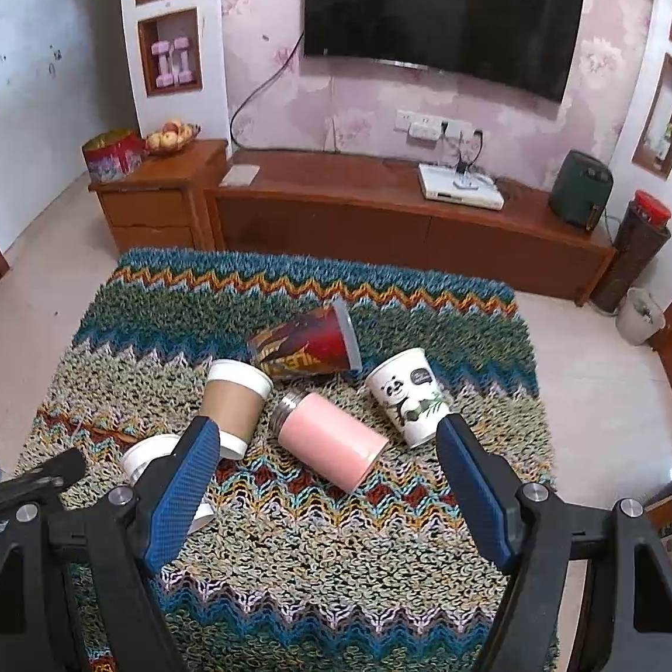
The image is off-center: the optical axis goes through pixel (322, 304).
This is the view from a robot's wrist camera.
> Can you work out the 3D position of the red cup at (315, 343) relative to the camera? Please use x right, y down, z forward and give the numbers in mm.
(-14, 19, 369)
